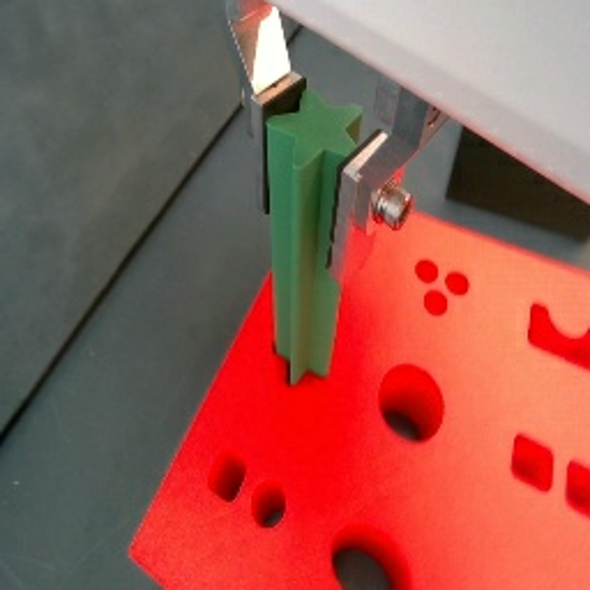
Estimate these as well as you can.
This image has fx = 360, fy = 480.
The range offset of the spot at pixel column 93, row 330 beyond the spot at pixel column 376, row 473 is 117 millimetres.
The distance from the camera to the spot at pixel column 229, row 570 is 168 millimetres.
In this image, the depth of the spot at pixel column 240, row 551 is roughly 172 millimetres.
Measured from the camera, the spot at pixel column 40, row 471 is 248 millimetres away.
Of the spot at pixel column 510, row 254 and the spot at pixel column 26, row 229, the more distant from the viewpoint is the spot at pixel column 26, row 229.
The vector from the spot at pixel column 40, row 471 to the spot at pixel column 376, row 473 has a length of 228 millimetres.
